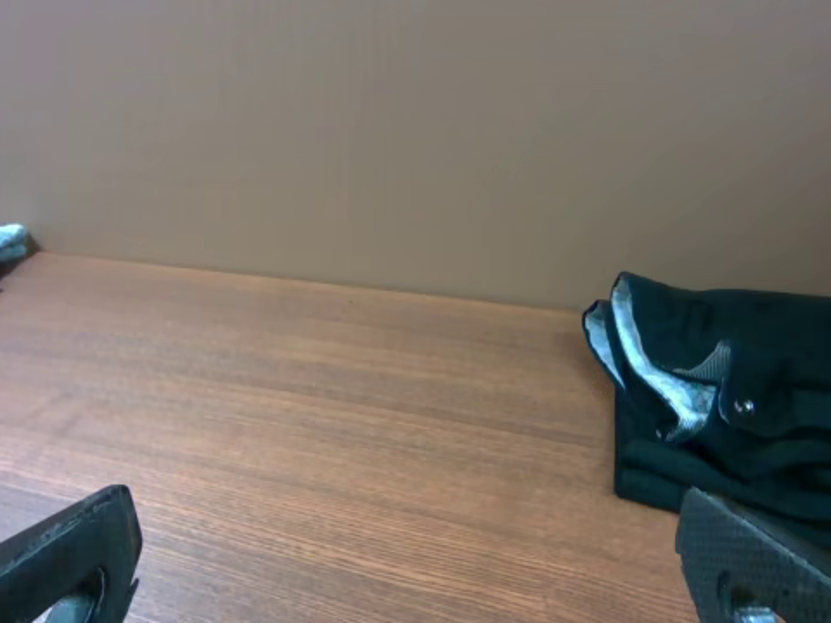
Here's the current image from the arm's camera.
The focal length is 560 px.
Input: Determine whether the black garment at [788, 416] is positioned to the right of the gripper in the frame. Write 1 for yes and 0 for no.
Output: 1
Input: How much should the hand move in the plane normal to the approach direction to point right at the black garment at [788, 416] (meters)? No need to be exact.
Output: 0.24 meters to the right, 0.14 meters down
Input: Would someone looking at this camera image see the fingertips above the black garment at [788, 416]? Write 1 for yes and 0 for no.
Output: 0
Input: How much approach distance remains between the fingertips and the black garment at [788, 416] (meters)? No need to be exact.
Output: 0.23 meters
